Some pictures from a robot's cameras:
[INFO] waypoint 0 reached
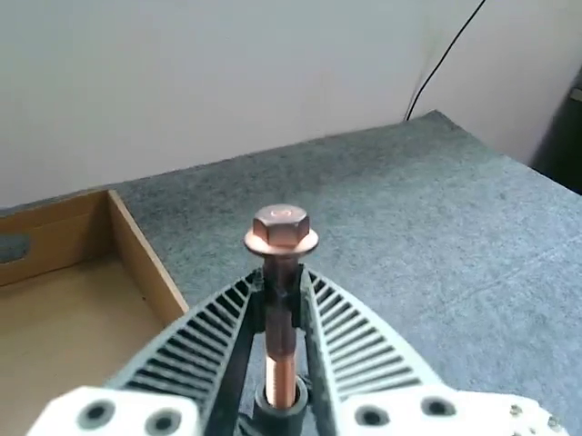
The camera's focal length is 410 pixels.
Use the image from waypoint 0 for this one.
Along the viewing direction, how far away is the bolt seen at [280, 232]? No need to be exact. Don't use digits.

Eleven centimetres

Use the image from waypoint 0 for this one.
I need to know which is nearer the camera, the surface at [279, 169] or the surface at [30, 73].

The surface at [30, 73]

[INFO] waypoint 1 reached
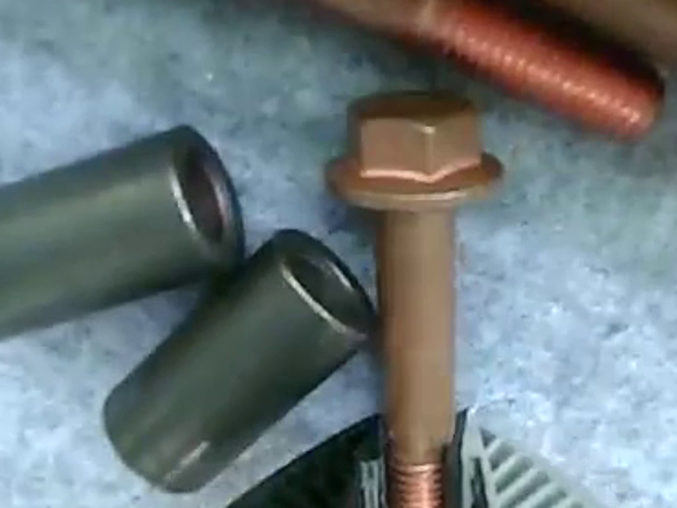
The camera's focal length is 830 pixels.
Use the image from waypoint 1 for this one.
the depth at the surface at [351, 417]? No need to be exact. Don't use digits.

Twelve centimetres

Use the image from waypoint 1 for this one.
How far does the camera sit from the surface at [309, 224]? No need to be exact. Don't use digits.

Eleven centimetres

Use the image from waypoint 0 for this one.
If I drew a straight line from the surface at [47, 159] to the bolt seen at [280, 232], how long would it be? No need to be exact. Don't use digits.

Thirty-six centimetres

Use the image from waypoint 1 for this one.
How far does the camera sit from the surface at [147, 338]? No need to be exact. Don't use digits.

Twelve centimetres

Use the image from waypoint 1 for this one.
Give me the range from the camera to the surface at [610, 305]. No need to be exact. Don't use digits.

Eleven centimetres

